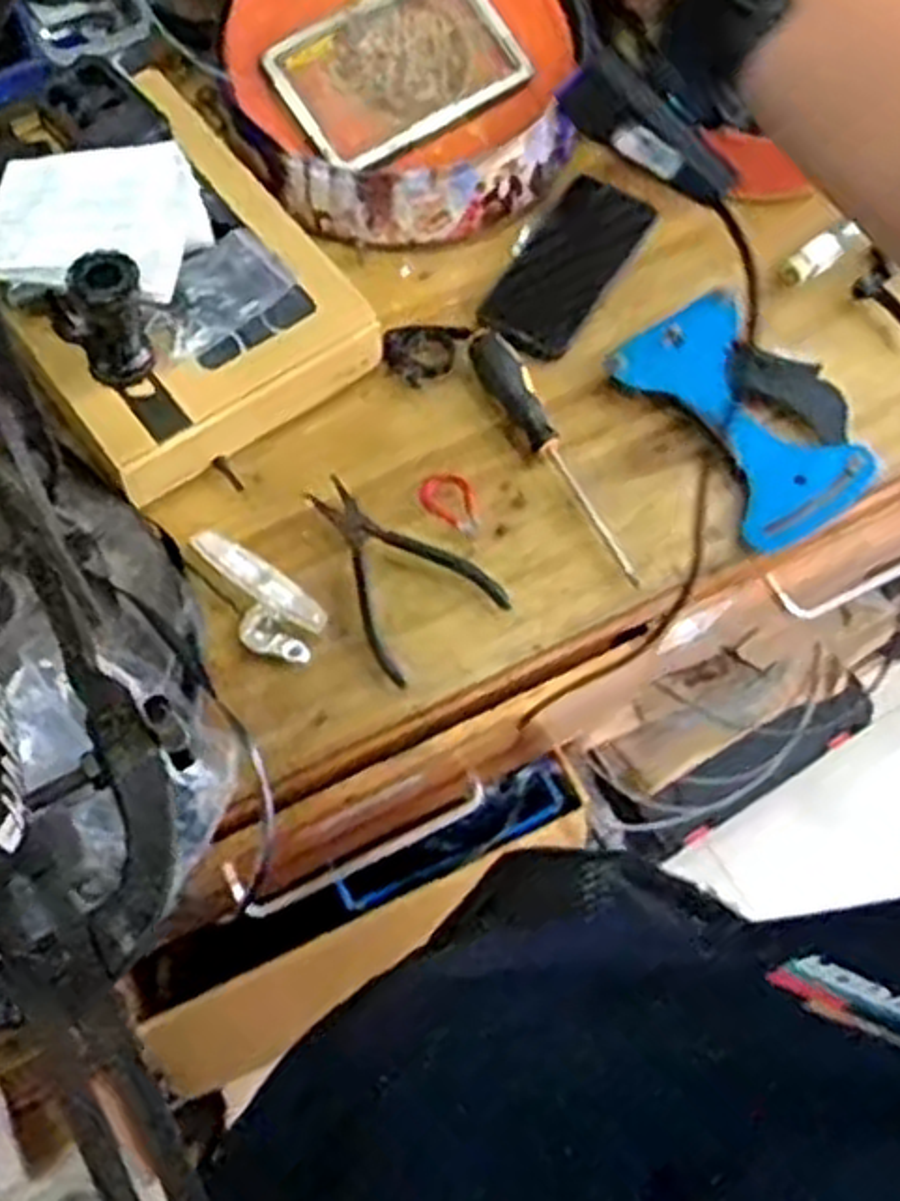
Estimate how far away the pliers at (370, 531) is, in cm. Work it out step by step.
Edges: (305, 494), (512, 607)
Actual size across the view ≈ 16.3 cm
Size in the image = sqrt((512 - 305)^2 + (607 - 494)^2) = 236 px
Focal length ≈ 1170 px
Depth = focal length * actual size / size in the image = 1170 * 16.3 / 236 = 80.8 cm
